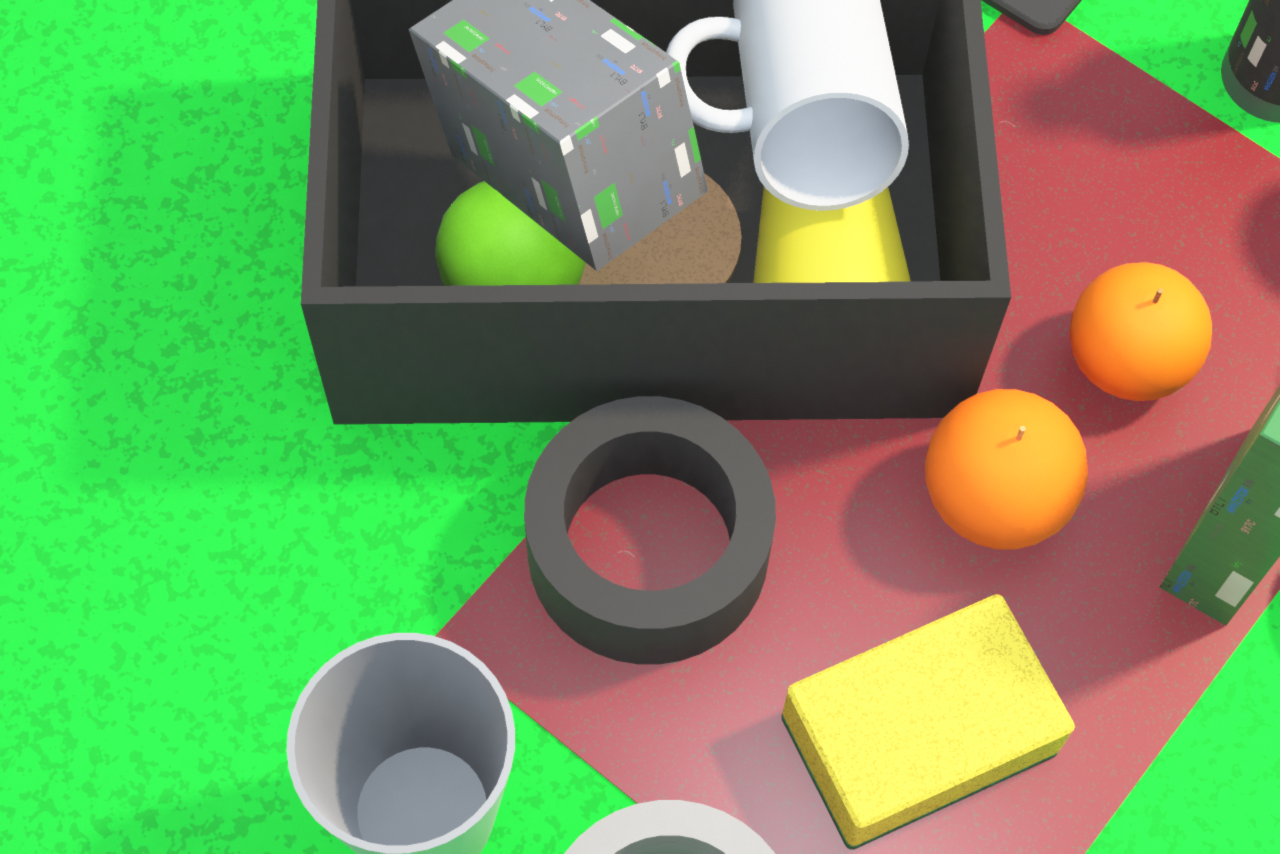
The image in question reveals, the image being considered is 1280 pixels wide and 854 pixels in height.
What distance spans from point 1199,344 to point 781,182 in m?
0.21

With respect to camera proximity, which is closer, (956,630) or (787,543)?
(956,630)

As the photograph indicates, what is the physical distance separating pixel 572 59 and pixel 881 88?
135 millimetres

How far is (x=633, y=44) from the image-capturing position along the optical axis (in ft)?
3.00

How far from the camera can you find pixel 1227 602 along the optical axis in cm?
95.7

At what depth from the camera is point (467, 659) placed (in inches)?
33.57

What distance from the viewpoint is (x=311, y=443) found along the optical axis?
1.01 metres

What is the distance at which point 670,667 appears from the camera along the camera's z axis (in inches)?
37.99

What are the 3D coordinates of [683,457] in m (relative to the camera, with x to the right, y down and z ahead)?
(0.020, 0.014, 0.979)

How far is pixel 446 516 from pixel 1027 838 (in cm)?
29.9

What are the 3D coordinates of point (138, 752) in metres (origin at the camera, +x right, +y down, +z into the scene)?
(-0.221, 0.143, 0.947)

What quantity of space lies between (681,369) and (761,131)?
11.3cm

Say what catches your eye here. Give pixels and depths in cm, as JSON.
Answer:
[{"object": "mug", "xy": [797, 72], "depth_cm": 93.1}]

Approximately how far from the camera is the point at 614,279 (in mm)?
1040

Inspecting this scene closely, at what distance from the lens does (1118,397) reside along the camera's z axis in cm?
102.5

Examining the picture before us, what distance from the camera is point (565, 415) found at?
1009 millimetres

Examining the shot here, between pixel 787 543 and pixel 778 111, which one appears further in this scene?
pixel 787 543
